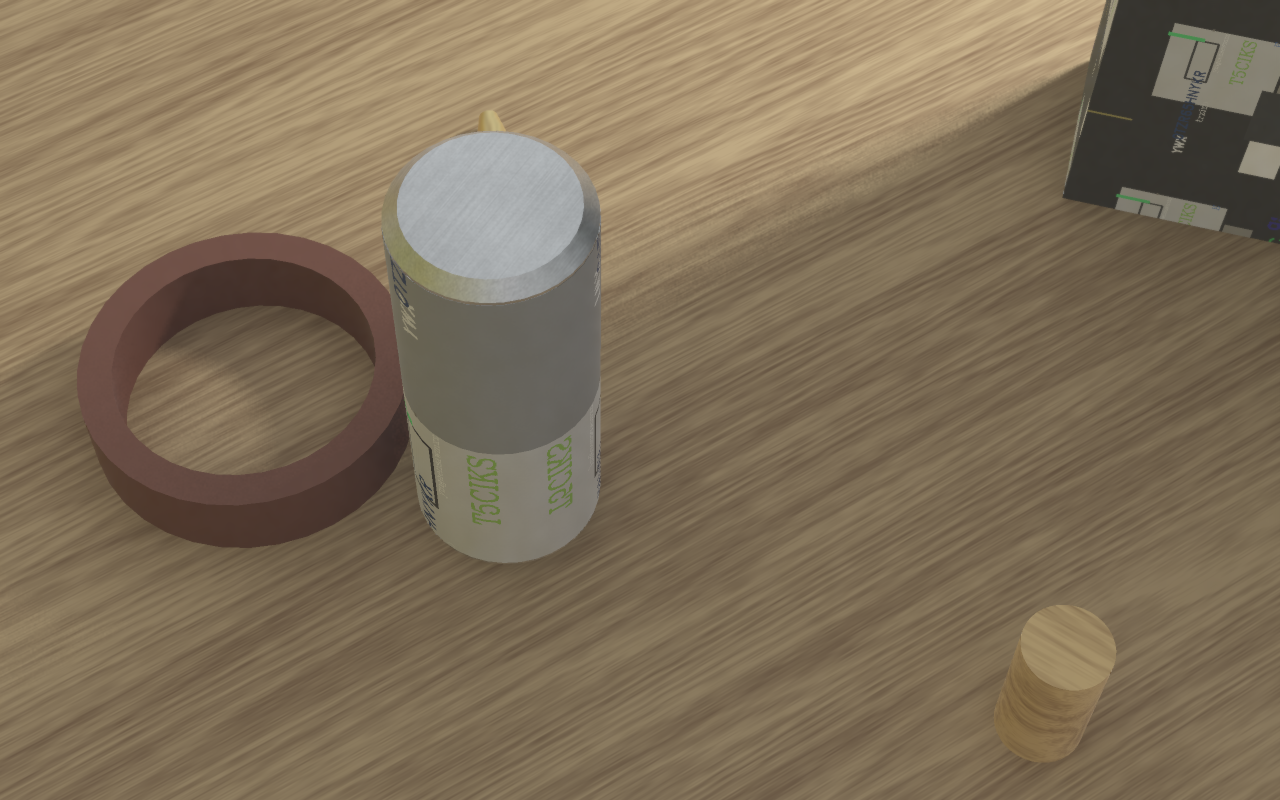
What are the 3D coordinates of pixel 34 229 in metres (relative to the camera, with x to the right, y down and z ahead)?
(-0.191, -0.054, 0.678)

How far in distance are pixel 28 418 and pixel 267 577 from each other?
9.3 centimetres

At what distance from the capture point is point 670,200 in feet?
2.259

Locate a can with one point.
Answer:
(499, 340)

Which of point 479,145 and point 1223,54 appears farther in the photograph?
point 1223,54

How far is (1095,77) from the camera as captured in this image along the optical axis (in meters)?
0.651

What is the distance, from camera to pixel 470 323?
51.2 centimetres

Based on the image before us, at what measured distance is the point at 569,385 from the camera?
547mm

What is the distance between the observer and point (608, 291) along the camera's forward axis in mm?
668

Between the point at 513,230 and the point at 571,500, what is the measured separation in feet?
0.356

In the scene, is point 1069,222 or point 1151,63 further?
point 1069,222

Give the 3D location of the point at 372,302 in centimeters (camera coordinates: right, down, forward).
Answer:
(-7.9, -2.9, 63.5)

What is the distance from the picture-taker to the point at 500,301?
505 mm

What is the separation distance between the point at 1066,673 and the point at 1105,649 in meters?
0.013

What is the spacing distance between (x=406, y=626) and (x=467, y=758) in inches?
1.74

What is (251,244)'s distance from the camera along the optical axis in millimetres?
646

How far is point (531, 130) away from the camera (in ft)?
2.308

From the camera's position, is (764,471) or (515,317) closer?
(515,317)
